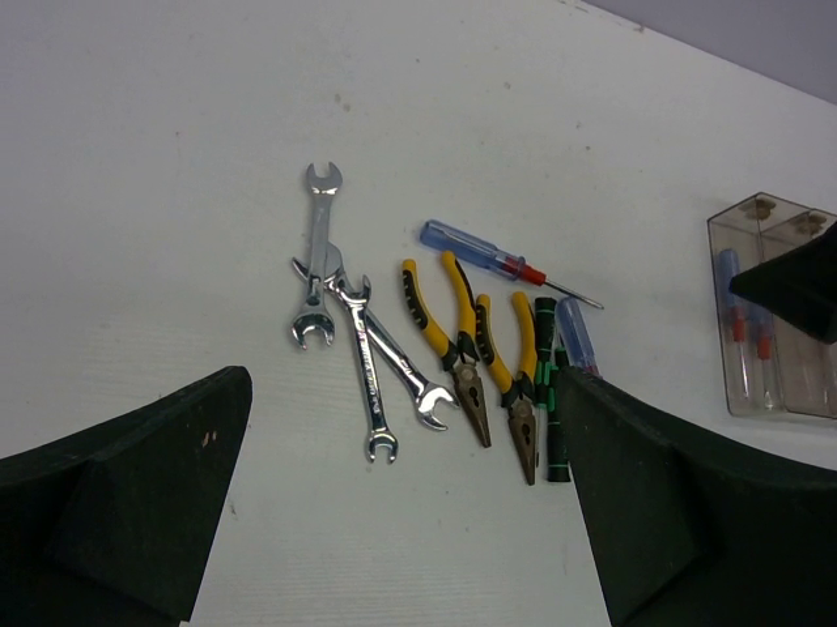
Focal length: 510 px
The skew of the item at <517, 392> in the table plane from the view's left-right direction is 88°.
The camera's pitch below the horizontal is 64°.
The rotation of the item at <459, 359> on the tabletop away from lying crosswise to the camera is 71°.
